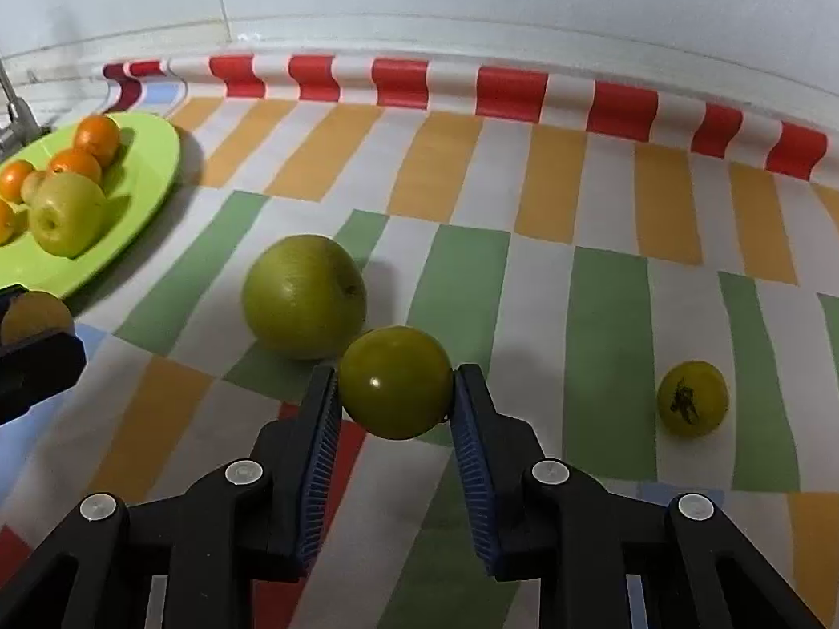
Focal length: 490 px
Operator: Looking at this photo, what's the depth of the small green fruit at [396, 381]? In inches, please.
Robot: 4.3 in.
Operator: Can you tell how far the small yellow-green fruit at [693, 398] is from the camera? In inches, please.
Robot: 5.8 in.
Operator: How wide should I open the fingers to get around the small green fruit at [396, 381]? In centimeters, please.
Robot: 2.7 cm.
